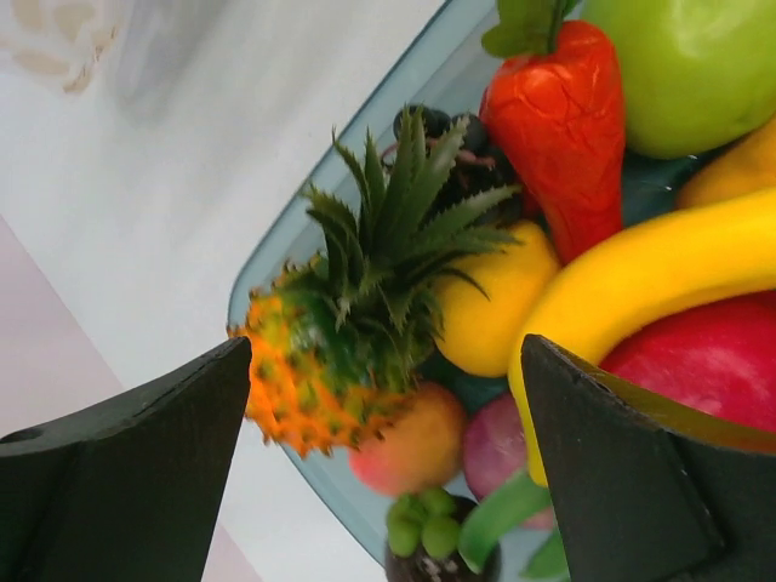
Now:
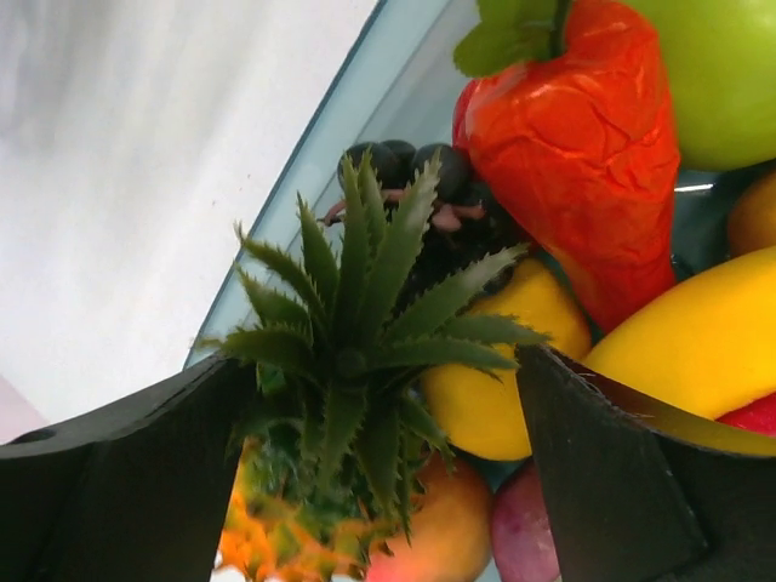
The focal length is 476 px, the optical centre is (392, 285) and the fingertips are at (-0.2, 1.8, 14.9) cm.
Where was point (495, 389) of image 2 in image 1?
[483, 308]
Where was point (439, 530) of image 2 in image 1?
[421, 435]
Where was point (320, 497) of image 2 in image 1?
[341, 361]
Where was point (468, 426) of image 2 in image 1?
[457, 338]
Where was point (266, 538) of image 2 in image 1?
[294, 390]
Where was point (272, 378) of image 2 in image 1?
[321, 265]
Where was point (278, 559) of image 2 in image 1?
[300, 408]
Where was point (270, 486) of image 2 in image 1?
[306, 346]
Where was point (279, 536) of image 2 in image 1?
[304, 389]
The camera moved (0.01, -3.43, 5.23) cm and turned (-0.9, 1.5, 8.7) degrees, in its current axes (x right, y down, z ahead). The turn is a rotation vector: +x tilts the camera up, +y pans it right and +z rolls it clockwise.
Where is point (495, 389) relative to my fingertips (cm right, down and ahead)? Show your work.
Match in image 1: (483, 308)
Lens distortion: small
Without the rotation = (483, 308) rotated by (0.9, -1.5, -8.7) degrees = (472, 287)
Parallax in y = 287 - 389 = -102 px
Pixels from centre = 287 - 285 = 2 px
Depth = (focal length · move down - pixels from centre · move ahead) / parallax = (476 · (-3.43) - 2 · 5.23) / (-102) = (-1632.68 - 10.46) / (-102) = -1643.14 / (-102) = 16.1 cm
Right of the camera = (x - centre x) · depth / focal length = (495 - 392) · 16.1 / 476 = 3.5 cm
Down from the camera = (y - centre y) · depth / focal length = (389 - 285) · 16.1 / 476 = 3.5 cm
Offset = (right, down, depth) - fingertips = (3.5, 3.5, 16.1) - (-0.2, 1.8, 14.9) = (3.7, 1.7, 1.2) cm
Between the fingers? no
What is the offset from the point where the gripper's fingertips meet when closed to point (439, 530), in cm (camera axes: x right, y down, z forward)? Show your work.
Match in image 1: (421, 435)
Lens distortion: small
Without the rotation = (421, 435) rotated by (0.9, -1.5, -8.7) degrees = (430, 421)
Parallax in y = 421 - 530 = -109 px
Pixels from centre = 421 - 285 = 136 px
Depth = (focal length · move down - pixels from centre · move ahead) / parallax = (476 · (-3.43) - 136 · 5.23) / (-109) = (-1632.68 - 711.28) / (-109) = -2343.96 / (-109) = 21.5 cm
Right of the camera ≈ 2.2 cm
Down from the camera ≈ 11.3 cm
Offset = (right, down, depth) - fingertips = (2.2, 11.3, 21.5) - (-0.2, 1.8, 14.9) = (2.4, 9.5, 6.6) cm
Between the fingers? no
